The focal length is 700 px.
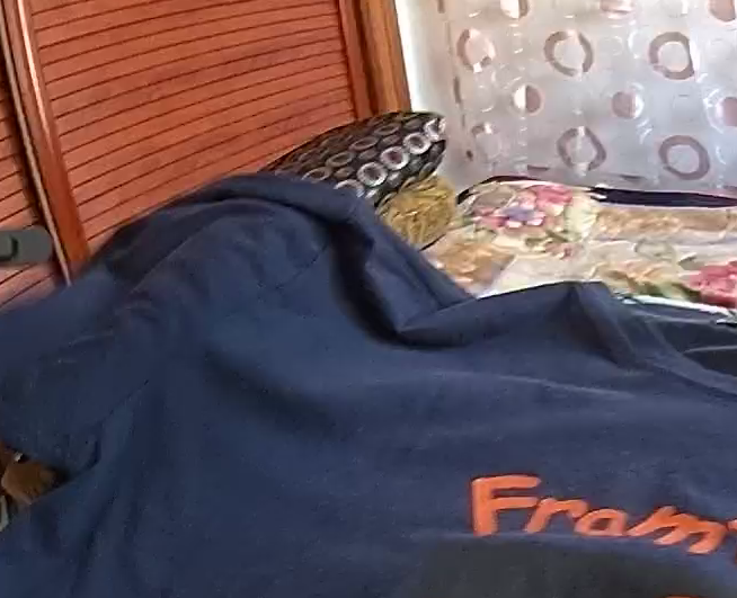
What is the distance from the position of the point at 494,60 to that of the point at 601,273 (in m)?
1.217

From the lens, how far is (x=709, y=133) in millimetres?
1812

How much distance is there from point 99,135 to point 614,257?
874 mm

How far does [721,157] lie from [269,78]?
1331mm

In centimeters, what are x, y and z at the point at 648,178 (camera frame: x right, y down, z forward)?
(82.1, -38.8, 197.9)

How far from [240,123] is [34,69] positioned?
41.8cm

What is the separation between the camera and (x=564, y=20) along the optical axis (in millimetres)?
1932

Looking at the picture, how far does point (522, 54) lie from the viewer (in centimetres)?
206.0

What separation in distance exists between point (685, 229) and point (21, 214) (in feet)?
3.689

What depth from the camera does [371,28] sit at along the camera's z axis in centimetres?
133.9

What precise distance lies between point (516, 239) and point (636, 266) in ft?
0.827

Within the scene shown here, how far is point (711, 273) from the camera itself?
107.0 centimetres

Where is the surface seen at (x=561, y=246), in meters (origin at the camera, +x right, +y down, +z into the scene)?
(0.358, -0.105, 1.283)

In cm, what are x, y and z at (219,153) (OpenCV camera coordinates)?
(-24.7, -23.9, 110.9)

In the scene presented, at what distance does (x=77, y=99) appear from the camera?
0.870m

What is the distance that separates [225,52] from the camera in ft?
3.580

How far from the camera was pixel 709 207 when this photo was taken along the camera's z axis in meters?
1.294

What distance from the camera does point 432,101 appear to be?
7.611 ft
